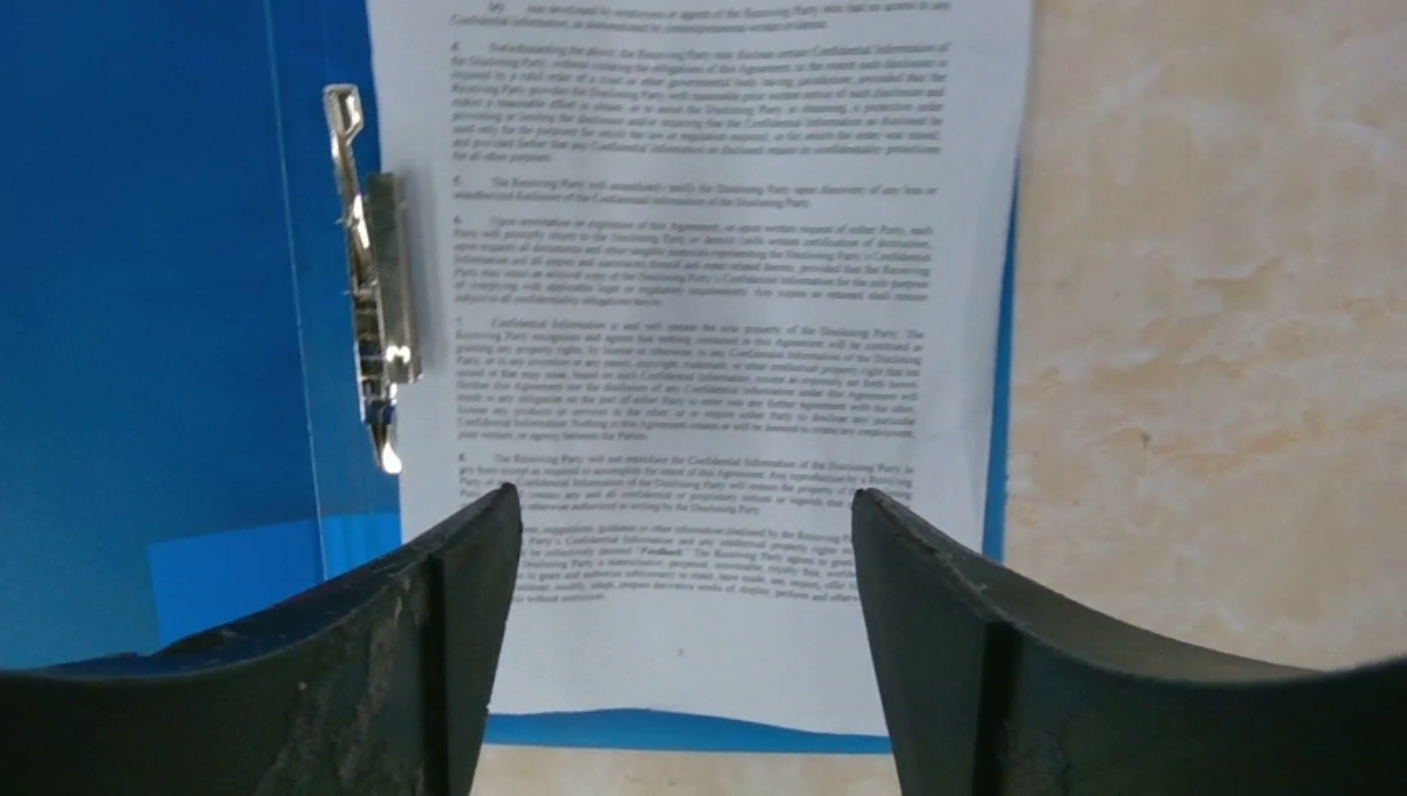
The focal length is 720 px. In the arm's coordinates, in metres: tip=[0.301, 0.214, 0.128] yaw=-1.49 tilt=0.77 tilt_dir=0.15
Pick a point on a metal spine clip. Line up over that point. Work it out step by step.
Metal spine clip: at (379, 299)
Where the gripper would land: (712, 428)
Offset right in the image ≈ -0.119 m
Offset up in the image ≈ 0.046 m
Image right, in the arm's axes = (cos(yaw), sin(yaw)) = (cos(-1.49), sin(-1.49)) = (0.081, -0.997)
Image up, in the arm's axes = (-sin(yaw), cos(yaw)) = (0.997, 0.081)
Move = offset right × image right + offset up × image up = -0.119 × (0.081, -0.997) + 0.046 × (0.997, 0.081) = (0.036, 0.122) m
Goal = tip + move = (0.301, 0.214) + (0.036, 0.122) = (0.337, 0.336) m
Distance to move = √(0.036² + 0.122²) = 0.127 m
Lined up already (within 0.02 m)? 0.127 ≥ 0.02, so no
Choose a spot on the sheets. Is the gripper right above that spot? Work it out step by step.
Sheets: at (712, 282)
Where the gripper would land: (712, 428)
Offset right in the image ≈ -0.001 m
Offset up in the image ≈ 0.052 m
Image right, in the arm's axes = (cos(yaw), sin(yaw)) = (cos(-1.49), sin(-1.49)) = (0.081, -0.997)
Image up, in the arm's axes = (-sin(yaw), cos(yaw)) = (0.997, 0.081)
Move = offset right × image right + offset up × image up = -0.001 × (0.081, -0.997) + 0.052 × (0.997, 0.081) = (0.052, 0.005) m
Goal = tip + move = (0.301, 0.214) + (0.052, 0.005) = (0.353, 0.219) m
Distance to move = √(0.052² + 0.005²) = 0.052 m
Lined up (within 0.02 m)? 0.052 ≥ 0.02, so no
